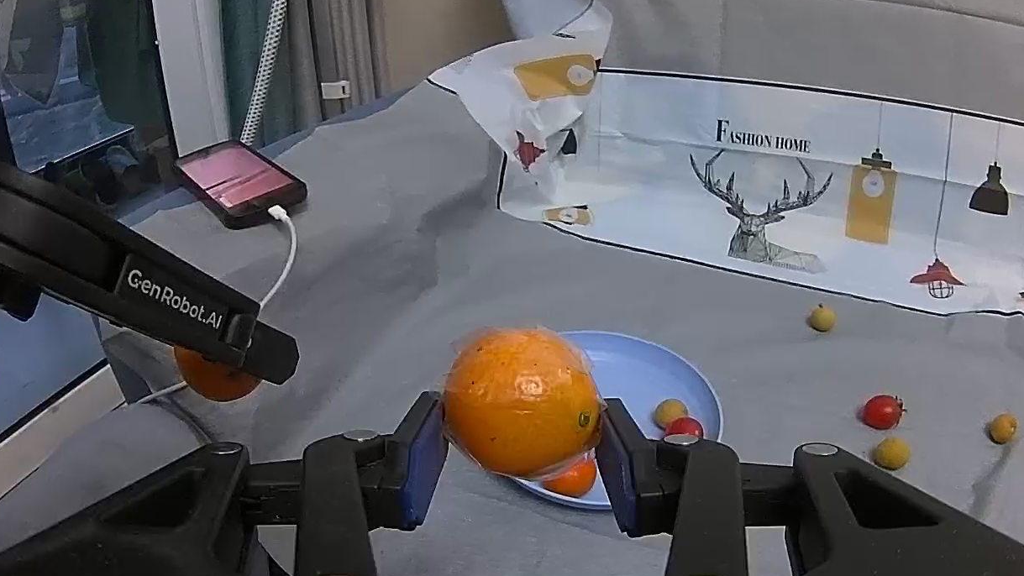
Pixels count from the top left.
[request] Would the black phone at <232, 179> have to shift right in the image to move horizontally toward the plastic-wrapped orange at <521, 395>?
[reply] Yes.
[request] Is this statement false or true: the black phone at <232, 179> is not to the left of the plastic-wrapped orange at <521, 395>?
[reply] False.
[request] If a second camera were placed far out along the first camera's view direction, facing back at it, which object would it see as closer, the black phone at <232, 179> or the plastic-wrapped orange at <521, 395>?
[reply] The black phone.
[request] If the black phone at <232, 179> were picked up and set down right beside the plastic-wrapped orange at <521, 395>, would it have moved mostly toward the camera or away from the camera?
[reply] Toward the camera.
